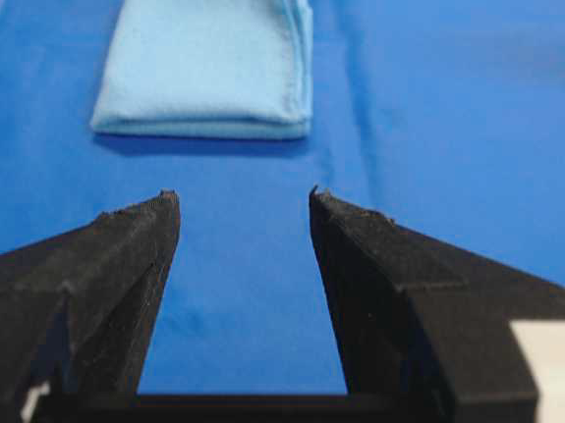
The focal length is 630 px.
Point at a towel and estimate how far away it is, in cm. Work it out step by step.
Location: (203, 64)
Edge pixels: (108, 52), (310, 52)
Apparent span = 310 - 108 = 202 px
Actual span ≈ 14.6 cm
Distance from the camera = focal length · actual span / apparent span = 630 · 14.6 / 202 = 45.5 cm
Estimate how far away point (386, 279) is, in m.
0.101
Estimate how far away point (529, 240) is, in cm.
35.7
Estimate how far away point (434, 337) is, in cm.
8.7
